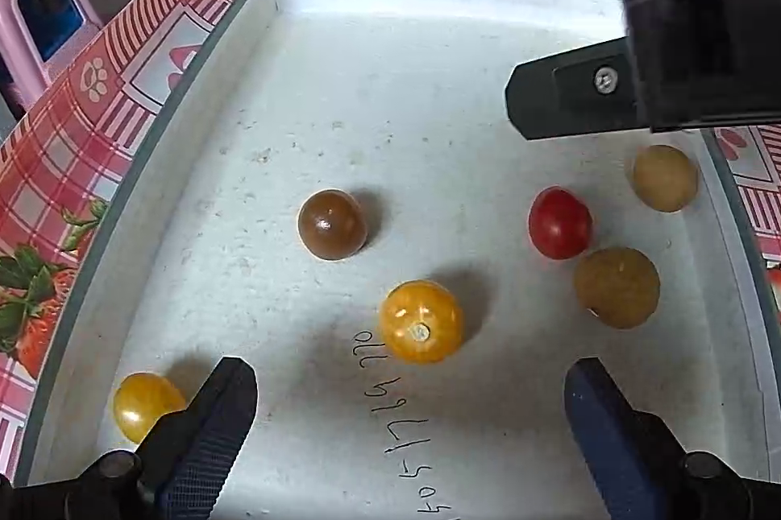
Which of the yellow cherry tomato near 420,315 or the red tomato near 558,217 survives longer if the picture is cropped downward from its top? the yellow cherry tomato
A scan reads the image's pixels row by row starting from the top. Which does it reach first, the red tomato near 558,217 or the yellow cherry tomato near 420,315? the red tomato
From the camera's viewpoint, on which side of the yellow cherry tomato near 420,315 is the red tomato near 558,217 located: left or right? right
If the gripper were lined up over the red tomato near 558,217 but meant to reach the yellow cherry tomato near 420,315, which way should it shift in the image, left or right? left
